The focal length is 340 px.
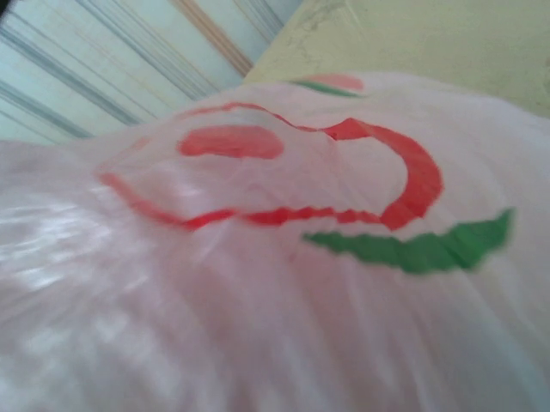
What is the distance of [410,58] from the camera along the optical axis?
1.318 feet

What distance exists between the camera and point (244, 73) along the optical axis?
2.322 feet

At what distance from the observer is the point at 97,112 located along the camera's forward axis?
1.966 ft

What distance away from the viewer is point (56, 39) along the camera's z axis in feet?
1.723

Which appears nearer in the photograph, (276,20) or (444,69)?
(444,69)

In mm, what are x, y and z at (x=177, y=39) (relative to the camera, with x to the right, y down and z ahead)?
(-175, -300, 615)

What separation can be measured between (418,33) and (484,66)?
10.9cm

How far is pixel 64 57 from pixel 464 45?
57.6 cm

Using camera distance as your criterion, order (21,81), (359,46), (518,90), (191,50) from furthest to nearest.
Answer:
1. (191,50)
2. (21,81)
3. (359,46)
4. (518,90)

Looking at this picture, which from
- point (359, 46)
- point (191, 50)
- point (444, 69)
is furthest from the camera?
point (191, 50)

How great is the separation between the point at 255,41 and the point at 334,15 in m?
0.202

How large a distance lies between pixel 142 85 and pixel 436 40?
48.7 centimetres

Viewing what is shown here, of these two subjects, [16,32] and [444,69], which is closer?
[444,69]

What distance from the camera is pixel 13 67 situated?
514mm

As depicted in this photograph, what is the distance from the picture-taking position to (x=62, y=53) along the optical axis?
0.537 metres

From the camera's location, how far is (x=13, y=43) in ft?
1.648

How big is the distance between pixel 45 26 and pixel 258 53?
372mm

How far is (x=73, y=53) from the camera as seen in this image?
54.5 cm

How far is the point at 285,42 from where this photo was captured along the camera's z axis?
0.600m

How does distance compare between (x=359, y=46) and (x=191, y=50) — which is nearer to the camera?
(x=359, y=46)

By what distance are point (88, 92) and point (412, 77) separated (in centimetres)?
51.8

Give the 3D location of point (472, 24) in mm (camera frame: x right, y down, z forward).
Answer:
(219, -198, 369)

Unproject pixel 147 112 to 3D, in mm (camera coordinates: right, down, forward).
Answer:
(-240, -174, 643)
